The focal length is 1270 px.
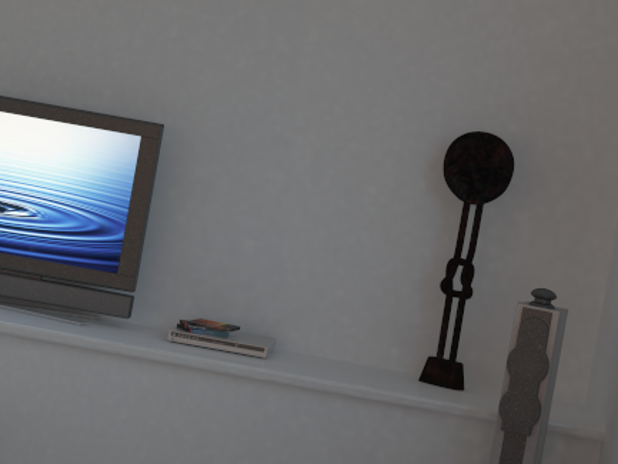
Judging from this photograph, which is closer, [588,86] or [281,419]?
[281,419]

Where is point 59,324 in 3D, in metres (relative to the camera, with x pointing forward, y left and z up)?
(5.45, 1.05, -0.39)

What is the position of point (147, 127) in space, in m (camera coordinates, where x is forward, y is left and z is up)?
(5.61, 0.71, 0.46)

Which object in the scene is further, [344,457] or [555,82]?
[555,82]

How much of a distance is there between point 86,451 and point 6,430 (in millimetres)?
343

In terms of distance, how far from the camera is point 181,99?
19.2 ft

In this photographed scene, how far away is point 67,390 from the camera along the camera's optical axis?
17.4 feet

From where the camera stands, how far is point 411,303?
5.77m

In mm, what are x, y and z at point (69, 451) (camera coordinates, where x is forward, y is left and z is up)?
(5311, 985, -905)

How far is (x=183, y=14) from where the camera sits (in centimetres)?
583

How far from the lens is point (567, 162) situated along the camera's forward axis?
5691 millimetres

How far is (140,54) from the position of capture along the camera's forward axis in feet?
19.2

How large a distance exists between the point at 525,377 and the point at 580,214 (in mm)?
1175

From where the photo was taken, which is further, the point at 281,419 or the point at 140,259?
the point at 140,259

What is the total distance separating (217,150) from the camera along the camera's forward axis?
19.1 feet

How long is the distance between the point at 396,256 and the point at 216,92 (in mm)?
1114

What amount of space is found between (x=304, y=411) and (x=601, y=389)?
1268 mm

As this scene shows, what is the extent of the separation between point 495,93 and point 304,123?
883mm

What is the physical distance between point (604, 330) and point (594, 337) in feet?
0.61

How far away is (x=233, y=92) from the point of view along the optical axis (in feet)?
19.1

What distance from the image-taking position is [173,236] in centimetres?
586
